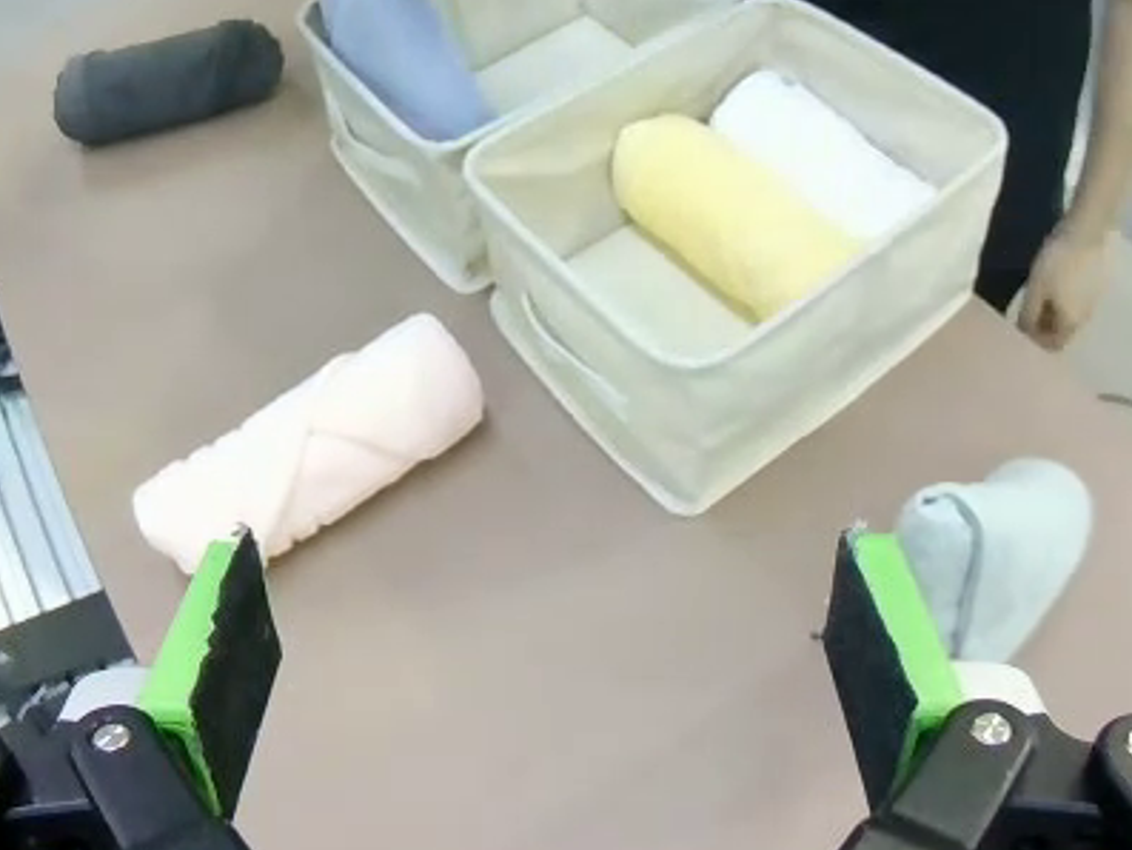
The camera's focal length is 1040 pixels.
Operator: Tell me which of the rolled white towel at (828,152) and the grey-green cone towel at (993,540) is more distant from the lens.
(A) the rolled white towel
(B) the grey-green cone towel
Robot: (A)
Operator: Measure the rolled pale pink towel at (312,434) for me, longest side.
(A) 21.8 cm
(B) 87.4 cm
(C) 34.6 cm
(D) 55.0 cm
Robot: (A)
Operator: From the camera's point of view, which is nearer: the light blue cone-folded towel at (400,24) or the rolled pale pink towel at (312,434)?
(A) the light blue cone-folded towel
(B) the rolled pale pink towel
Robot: (B)
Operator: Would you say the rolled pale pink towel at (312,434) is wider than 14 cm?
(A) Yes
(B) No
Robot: (B)
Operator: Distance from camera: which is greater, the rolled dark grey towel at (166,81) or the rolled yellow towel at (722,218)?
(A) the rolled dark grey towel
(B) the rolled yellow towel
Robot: (A)
